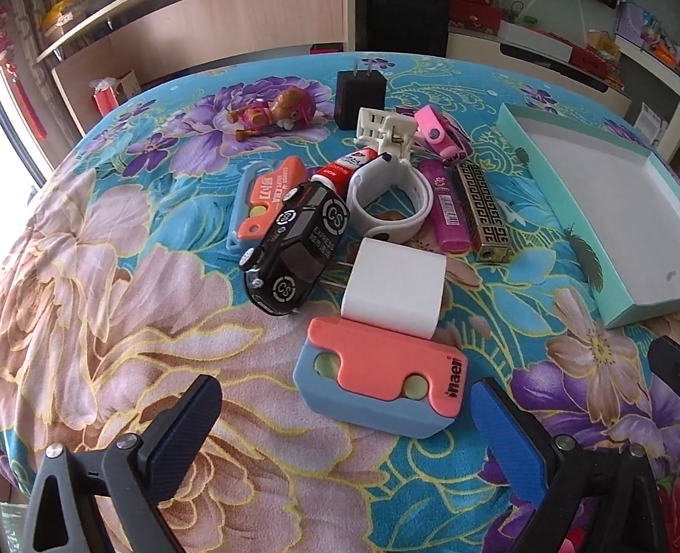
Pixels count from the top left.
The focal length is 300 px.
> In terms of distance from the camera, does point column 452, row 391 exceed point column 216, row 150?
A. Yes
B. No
B
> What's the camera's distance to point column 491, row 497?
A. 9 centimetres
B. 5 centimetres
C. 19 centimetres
A
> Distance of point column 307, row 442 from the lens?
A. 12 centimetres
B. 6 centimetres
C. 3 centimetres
A
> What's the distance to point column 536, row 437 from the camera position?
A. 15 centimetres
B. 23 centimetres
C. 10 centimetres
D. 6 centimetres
D
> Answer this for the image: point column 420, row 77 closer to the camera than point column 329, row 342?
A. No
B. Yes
A
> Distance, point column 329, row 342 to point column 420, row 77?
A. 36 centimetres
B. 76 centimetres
A
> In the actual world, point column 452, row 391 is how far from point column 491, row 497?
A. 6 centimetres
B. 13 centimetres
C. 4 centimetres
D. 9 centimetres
A
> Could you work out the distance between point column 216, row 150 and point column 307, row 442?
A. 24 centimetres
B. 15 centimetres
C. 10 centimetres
A
